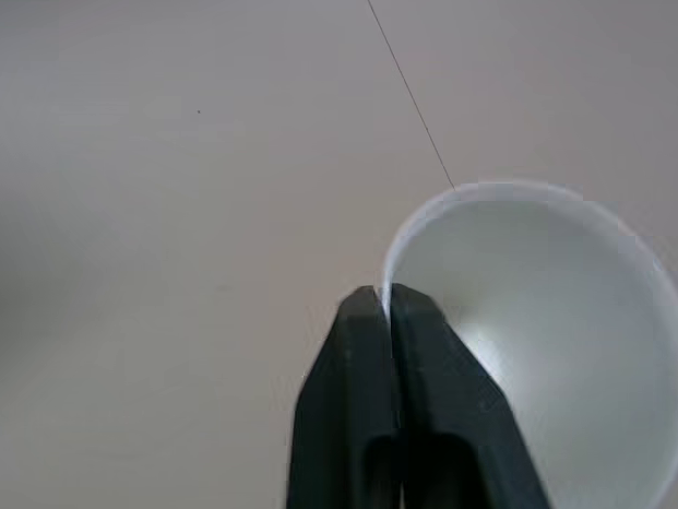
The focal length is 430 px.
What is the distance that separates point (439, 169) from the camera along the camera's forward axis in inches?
9.12

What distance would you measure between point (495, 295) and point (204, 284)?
0.108 meters

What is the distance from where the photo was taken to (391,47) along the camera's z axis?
246 mm

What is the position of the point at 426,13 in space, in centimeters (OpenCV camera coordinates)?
(5.4, -14.9, 26.5)

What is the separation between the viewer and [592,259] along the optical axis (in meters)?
0.116

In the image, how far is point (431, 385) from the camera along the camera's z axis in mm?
61

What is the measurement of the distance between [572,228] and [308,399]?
88mm

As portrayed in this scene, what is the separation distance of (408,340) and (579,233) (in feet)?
0.236

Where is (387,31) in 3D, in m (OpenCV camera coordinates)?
(0.028, -0.130, 0.249)

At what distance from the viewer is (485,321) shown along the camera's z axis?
138 mm

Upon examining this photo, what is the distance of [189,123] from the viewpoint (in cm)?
18.9

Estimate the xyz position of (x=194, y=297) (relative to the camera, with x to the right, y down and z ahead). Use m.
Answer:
(-0.056, 0.017, 0.167)

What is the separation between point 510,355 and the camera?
0.132 metres

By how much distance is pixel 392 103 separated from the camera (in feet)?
0.770

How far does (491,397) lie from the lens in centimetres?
6.3

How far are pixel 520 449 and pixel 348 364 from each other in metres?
0.026

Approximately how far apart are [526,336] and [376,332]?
7.7 cm
